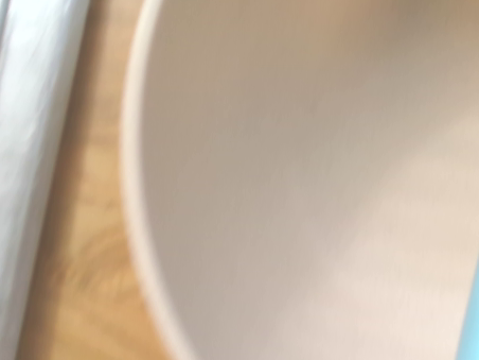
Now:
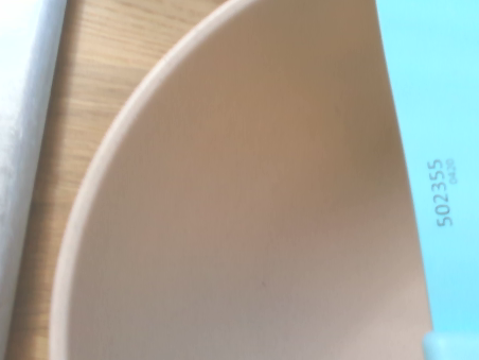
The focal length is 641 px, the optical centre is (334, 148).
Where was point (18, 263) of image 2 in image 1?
[71, 76]
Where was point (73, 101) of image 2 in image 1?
out of view
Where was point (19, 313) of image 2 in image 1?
[71, 124]
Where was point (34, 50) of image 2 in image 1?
out of view
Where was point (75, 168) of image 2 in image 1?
out of view
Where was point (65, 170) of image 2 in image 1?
out of view
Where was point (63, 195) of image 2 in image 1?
[114, 14]
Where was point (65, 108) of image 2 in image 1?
out of view
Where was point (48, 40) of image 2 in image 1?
out of view
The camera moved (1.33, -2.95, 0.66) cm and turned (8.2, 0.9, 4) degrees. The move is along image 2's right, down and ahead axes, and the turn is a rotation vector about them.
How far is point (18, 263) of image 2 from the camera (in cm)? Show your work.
Match in image 1: (71, 76)
Lens distortion: small
Corrected for the turn = (71, 76) rotated by (-8.2, -0.9, -4) degrees = (59, 187)
Parallax in y = 187 - 263 = -76 px
Pixels from centre = 187 - 148 = 39 px
Depth = (focal length × move down - pixels from centre × move ahead) / parallax = (641 × (-2.95) - 39 × 0.66) / (-76) = (-1890.95 - 25.74) / (-76) = -1916.69 / (-76) = 25.2 cm
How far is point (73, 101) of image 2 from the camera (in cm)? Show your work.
Match in image 1: out of view, so can't triangulate
Depth ≈ 26.8 cm
